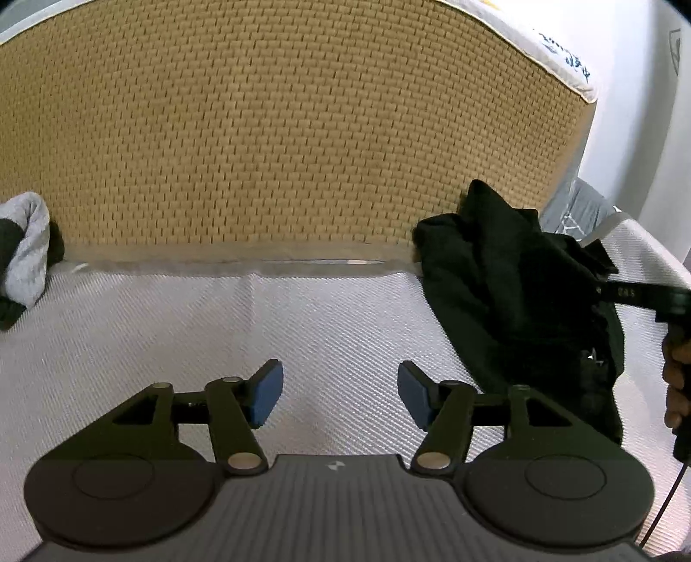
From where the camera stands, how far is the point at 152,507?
0.040 meters

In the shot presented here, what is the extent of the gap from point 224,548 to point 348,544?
20mm

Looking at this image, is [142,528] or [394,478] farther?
[394,478]

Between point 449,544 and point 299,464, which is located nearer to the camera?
point 449,544

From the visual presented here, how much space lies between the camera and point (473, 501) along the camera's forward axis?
4.6cm

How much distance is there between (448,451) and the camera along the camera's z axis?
0.062 m

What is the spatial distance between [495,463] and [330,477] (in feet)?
0.113

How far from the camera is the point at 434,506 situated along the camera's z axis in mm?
46

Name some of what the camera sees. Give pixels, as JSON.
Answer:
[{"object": "crumpled black garment", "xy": [514, 294]}, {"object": "grey-and-black garment", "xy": [26, 260]}]

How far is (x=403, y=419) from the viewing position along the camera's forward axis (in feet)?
0.715

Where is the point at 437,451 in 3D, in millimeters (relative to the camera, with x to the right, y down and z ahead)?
(20, 36, 63)

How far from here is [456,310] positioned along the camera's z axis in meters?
0.306

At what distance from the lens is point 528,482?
0.048m

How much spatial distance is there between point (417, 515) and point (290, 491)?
24mm

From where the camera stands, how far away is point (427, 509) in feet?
0.151

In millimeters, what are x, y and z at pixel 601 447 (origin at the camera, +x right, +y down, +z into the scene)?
(60, 37, 50)

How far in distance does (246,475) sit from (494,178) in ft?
1.351
